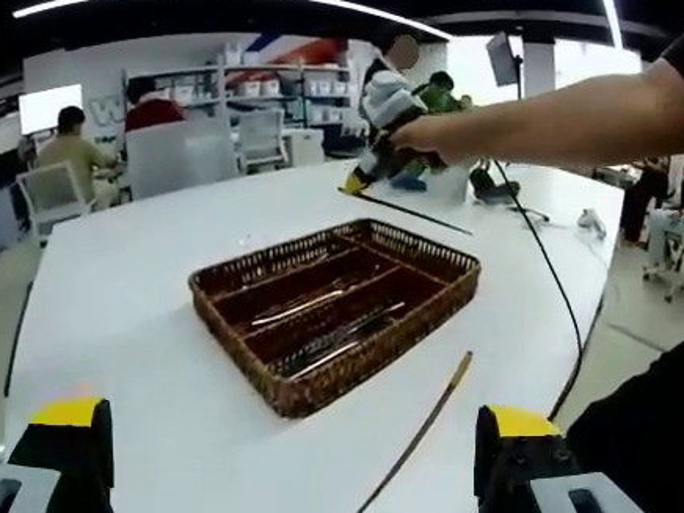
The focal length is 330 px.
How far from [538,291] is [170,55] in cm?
477.8

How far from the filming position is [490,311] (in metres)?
0.44

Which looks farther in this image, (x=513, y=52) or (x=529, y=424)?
(x=513, y=52)

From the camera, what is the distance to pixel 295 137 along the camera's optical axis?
283.3cm

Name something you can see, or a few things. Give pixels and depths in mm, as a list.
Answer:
- long thin utensil (421, 214): 792 mm
- thin brown-handled utensil (419, 436): 269 mm
- dark wicker cutlery tray (248, 292): 406 mm

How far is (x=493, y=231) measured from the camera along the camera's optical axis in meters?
0.70

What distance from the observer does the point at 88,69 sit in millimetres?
2833

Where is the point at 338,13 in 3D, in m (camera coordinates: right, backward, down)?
(0.069, -4.059, -3.670)

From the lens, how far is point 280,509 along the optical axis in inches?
7.92

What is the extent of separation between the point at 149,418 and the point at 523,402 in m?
0.38

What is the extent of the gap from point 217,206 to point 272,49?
4.37 meters

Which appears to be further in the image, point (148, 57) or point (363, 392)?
point (148, 57)

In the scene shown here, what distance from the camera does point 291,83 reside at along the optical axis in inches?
165.10

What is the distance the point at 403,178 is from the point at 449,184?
164 mm

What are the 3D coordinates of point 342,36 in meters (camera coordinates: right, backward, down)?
(0.123, -4.505, -3.514)

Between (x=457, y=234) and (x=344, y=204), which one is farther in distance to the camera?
(x=344, y=204)

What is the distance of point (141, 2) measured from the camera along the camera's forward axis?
2686 mm

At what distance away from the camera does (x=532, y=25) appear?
11.850ft
